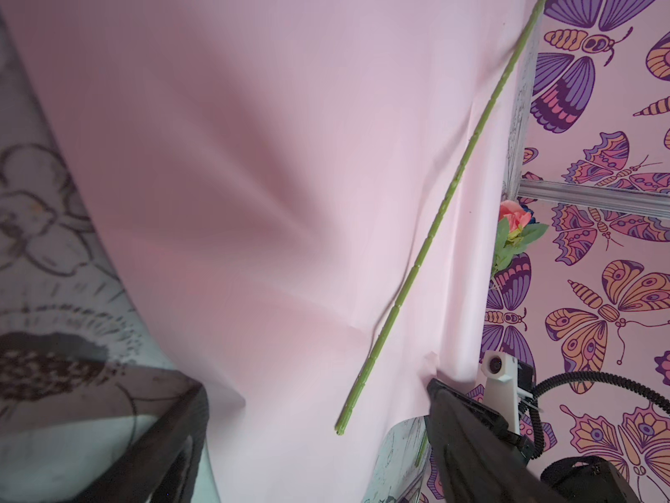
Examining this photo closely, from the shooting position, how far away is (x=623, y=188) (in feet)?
2.313

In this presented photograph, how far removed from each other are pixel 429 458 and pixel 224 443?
0.753 m

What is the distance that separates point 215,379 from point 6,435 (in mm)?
49

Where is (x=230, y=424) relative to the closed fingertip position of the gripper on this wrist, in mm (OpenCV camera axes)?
(-34, 14, 14)

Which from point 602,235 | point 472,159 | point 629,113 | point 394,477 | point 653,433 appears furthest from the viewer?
point 602,235

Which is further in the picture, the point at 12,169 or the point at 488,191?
the point at 488,191

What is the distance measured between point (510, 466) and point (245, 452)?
0.102m

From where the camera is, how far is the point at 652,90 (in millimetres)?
497

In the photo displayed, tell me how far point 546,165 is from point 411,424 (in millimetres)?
675

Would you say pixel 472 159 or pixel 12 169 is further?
pixel 472 159

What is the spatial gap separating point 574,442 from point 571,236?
1.424 ft

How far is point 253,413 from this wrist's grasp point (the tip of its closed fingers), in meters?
0.038

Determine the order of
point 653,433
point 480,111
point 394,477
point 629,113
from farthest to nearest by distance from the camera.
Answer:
point 653,433
point 629,113
point 394,477
point 480,111

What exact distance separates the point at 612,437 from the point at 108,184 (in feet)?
2.914

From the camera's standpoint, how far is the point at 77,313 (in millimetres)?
61

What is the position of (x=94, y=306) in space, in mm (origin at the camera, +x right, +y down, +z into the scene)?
(-57, 12, 63)

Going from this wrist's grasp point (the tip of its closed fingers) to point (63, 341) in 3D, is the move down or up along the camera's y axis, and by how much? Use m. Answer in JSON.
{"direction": "up", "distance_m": 0.030}

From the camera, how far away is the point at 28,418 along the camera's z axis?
58mm

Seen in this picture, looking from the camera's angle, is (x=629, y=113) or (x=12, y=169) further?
(x=629, y=113)

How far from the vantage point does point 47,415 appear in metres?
0.061

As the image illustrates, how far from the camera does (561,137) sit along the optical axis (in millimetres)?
640

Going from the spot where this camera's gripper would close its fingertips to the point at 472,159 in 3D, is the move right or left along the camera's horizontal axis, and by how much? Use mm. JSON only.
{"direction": "right", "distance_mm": 117}

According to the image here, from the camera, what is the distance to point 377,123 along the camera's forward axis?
0.353 feet

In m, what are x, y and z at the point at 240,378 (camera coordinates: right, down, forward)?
(-0.036, 0.045, 0.106)

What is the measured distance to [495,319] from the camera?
0.760 metres

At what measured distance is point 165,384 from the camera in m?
0.083

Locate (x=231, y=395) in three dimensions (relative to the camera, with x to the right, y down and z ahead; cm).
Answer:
(-3.9, 5.0, 10.5)
